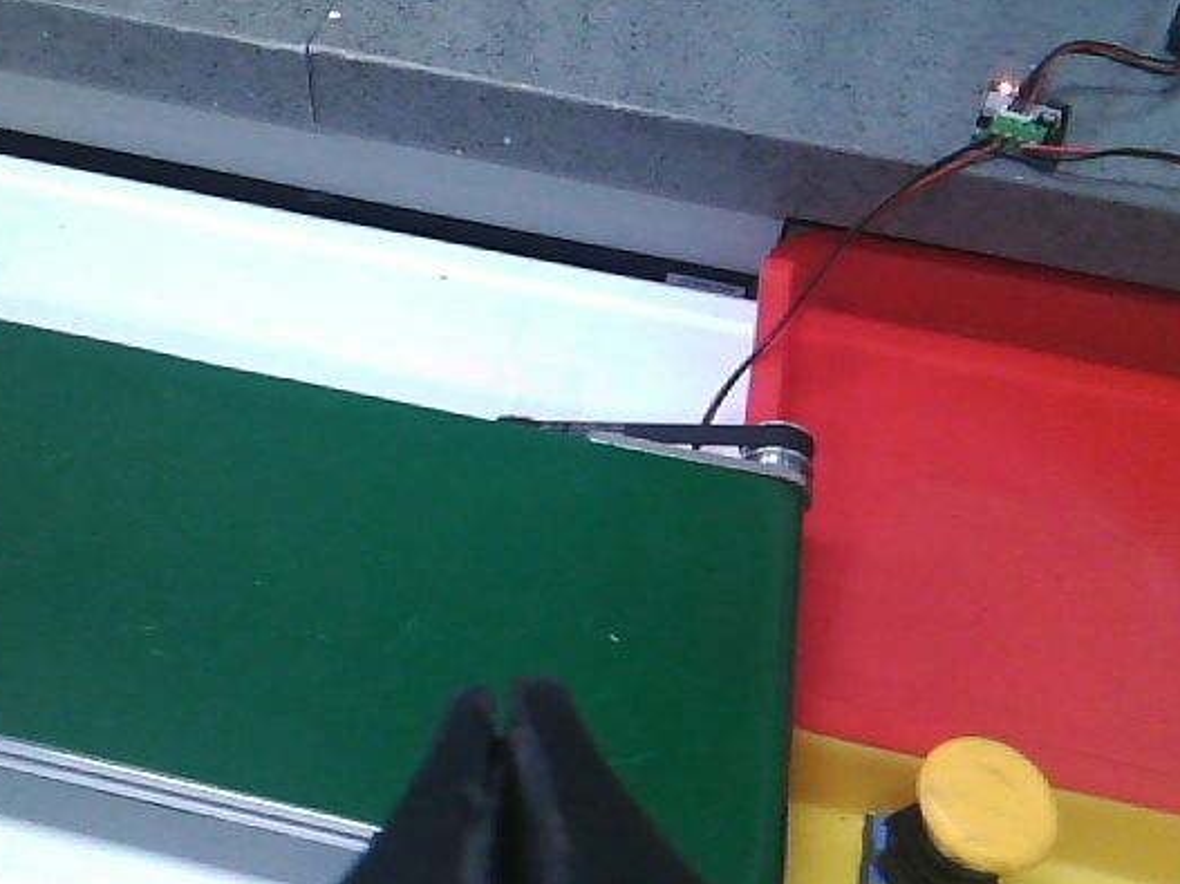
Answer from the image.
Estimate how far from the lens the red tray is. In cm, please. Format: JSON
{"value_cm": 45.0}
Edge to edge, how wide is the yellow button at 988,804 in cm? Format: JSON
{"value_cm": 3.7}
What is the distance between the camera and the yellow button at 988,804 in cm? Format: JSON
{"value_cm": 30.6}
